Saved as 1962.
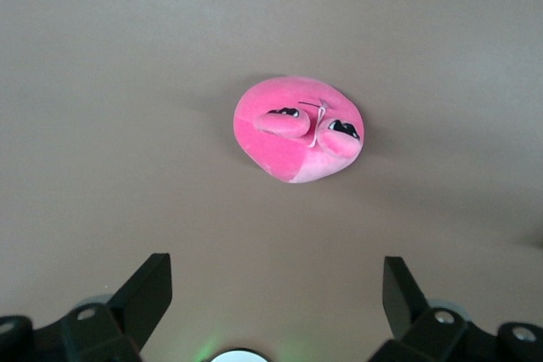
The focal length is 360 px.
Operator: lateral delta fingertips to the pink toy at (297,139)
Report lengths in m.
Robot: 0.007 right
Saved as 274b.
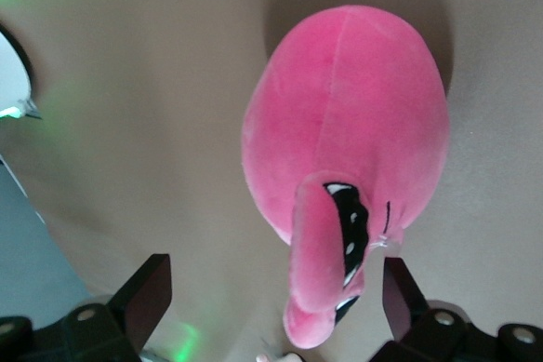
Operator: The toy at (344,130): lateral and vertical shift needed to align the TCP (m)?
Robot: 0.033 right and 0.066 up
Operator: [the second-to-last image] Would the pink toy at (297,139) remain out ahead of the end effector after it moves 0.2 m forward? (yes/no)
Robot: Yes
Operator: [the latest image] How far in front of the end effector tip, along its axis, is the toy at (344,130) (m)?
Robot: 0.030
